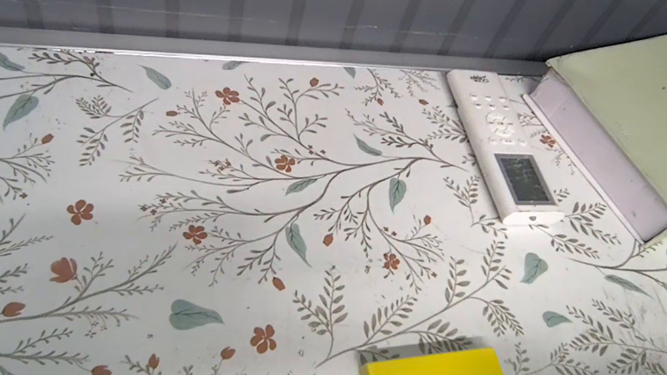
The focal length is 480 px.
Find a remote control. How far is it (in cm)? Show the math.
Pixel: (498, 140)
Endpoints: (468, 71), (535, 224)
Span in the image = sqrt((535 - 468)^2 + (224 - 71)^2) = 167 px
Actual span ≈ 15.3 cm
Distance from the camera = focal length * actual span / span in the image = 480 * 15.3 / 167 = 44.0 cm
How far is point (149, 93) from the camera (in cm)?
37.9
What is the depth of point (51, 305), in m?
0.280
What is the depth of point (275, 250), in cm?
33.2
